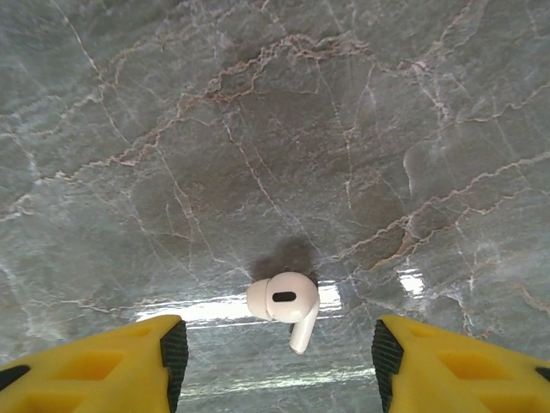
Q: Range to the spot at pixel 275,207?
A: Around 0.10 meters.
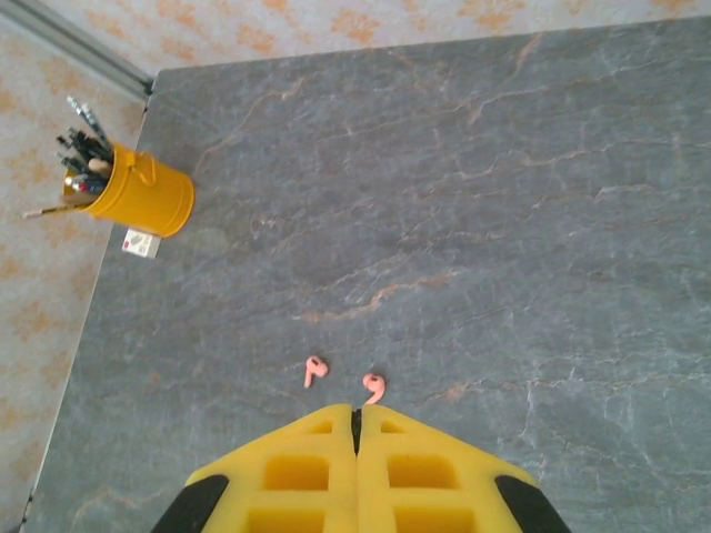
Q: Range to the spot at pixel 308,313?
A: Around 0.46 meters.
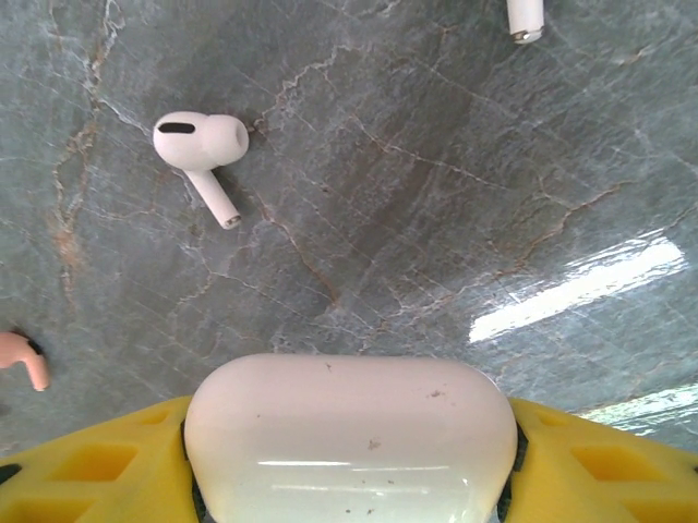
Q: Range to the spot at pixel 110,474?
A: Around 0.07 meters.
